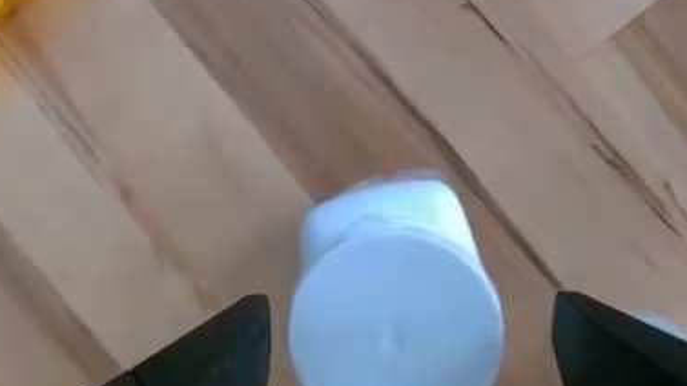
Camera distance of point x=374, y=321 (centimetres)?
10.5 cm

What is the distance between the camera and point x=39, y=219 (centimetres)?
19.7 cm

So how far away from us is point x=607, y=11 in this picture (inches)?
6.7 in

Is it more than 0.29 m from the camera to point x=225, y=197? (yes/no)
no

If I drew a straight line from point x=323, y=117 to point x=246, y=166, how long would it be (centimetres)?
2.9 cm

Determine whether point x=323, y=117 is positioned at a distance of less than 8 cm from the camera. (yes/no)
no

